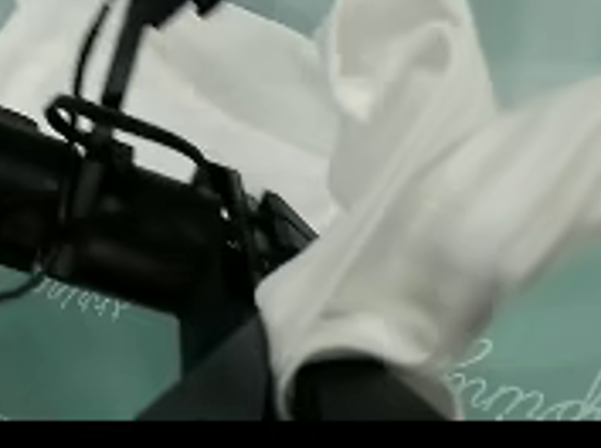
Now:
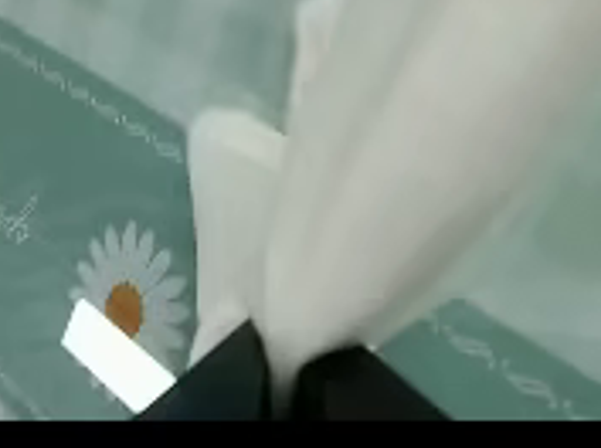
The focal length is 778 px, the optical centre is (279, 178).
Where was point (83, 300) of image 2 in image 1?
out of view
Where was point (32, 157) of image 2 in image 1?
out of view
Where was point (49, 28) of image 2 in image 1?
out of view
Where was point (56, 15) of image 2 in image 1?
out of view
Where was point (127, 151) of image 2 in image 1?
out of view
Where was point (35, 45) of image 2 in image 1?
out of view
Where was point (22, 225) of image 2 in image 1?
out of view
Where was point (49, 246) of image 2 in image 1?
out of view
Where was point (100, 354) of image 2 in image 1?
out of view
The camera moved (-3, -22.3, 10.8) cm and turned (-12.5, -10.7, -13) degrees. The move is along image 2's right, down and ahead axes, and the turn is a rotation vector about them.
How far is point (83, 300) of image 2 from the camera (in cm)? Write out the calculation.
Same point in image 1: out of view, so can't triangulate
Estimated depth ≈ 57.8 cm
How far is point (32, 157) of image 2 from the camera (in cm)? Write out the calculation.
Same point in image 1: out of view, so can't triangulate
Estimated depth ≈ 62.2 cm
